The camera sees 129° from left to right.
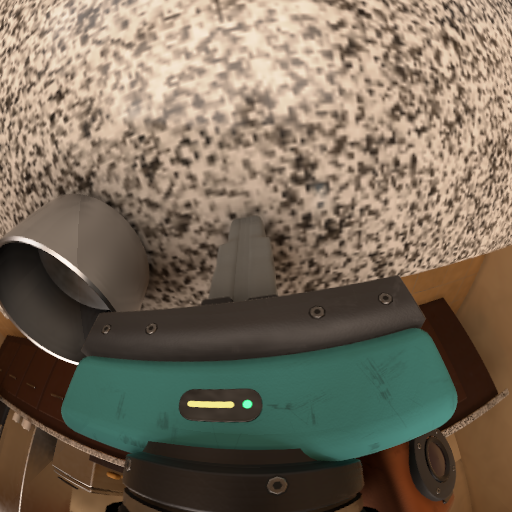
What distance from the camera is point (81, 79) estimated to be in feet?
0.27

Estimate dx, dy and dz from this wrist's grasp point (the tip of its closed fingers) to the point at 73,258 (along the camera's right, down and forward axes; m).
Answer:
(-0.083, 0.019, -0.067)

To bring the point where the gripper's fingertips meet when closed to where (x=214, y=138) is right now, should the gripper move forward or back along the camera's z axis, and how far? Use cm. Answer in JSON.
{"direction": "back", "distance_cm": 3.6}

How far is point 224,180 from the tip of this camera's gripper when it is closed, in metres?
0.04

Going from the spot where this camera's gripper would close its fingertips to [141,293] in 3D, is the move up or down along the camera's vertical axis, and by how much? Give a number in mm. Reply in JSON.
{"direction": "down", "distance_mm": 44}

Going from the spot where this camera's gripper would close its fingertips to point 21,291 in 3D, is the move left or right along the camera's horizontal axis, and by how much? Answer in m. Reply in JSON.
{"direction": "left", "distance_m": 0.182}

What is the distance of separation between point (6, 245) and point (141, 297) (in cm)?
10.7

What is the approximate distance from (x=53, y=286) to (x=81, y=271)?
0.12 meters

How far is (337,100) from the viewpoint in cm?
10.2

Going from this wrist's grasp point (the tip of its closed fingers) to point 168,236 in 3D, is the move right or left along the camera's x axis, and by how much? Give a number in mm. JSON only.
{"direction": "left", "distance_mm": 57}

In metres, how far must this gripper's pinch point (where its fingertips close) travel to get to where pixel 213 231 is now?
0.02

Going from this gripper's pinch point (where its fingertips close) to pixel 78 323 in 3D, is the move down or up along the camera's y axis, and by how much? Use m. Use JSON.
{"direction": "down", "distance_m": 0.078}

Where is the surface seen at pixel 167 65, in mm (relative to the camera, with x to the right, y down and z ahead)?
(-49, -105, 87)

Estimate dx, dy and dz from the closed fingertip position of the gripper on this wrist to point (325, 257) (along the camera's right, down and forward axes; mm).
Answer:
(58, 19, 16)

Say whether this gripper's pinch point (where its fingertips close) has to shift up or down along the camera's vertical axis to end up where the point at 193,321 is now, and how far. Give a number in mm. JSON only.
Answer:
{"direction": "down", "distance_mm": 37}

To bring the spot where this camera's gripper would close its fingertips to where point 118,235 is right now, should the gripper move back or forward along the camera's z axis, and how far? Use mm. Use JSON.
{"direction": "back", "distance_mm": 27}

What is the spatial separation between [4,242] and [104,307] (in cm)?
12.5

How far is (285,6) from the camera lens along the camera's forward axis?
0.223 feet

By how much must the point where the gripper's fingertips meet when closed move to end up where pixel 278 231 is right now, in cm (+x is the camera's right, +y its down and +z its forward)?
(2.0, 0.1, 0.2)

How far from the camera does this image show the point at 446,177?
0.13 meters
